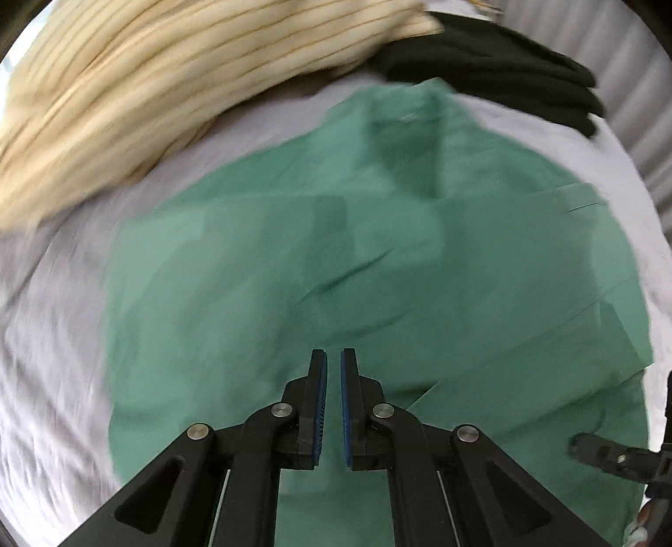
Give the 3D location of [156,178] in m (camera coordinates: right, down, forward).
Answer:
(-0.181, -0.098, 0.216)

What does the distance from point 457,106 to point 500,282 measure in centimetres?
17.0

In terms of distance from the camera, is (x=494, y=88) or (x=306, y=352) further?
(x=494, y=88)

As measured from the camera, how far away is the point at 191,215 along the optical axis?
18.6 cm

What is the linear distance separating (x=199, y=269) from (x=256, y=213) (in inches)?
2.24

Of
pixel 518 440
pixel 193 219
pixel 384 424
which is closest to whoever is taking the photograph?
pixel 384 424

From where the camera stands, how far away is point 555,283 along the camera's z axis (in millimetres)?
170

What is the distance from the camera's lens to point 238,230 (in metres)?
0.180

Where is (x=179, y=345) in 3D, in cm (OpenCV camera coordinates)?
(-10.5, 4.7, 15.4)

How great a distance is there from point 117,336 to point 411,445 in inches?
8.77

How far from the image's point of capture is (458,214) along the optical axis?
0.613 feet

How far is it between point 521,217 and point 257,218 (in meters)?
0.218

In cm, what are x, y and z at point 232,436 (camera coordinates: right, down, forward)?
(-3.1, 4.9, 6.6)

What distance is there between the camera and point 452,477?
2.13 inches

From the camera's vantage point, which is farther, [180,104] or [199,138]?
[199,138]

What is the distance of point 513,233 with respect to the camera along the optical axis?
0.616 ft

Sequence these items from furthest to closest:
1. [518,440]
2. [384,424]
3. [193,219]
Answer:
[193,219] → [518,440] → [384,424]

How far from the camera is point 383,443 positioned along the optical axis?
0.066 m

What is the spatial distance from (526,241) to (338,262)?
162mm

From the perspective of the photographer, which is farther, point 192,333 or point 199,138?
point 199,138

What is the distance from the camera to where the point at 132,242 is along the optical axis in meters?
0.186

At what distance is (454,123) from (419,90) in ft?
0.165

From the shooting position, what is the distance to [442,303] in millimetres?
166
